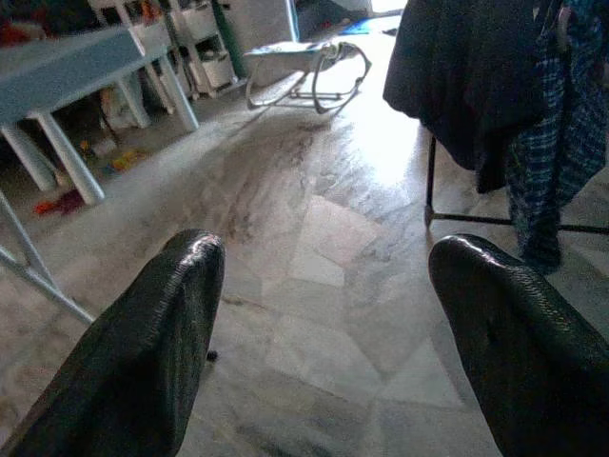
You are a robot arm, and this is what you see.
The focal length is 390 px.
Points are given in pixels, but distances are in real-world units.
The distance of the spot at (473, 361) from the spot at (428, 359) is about 0.81 m.
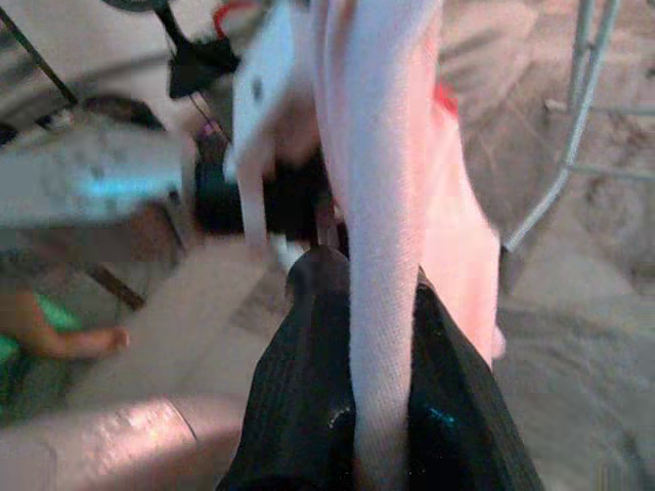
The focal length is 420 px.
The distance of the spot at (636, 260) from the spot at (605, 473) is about 0.44 m.
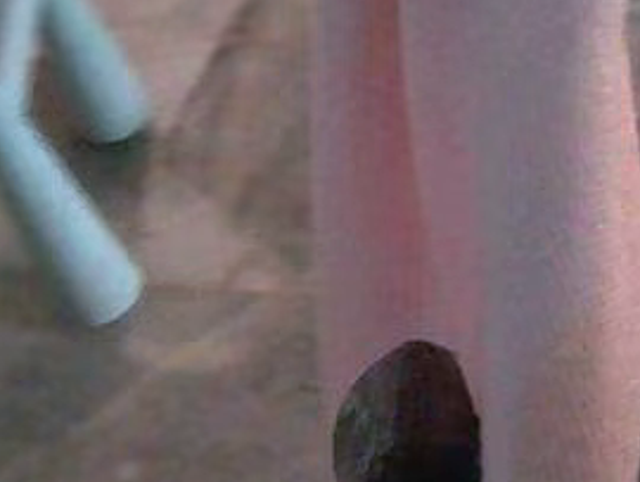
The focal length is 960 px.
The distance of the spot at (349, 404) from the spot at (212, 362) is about 0.82 m.
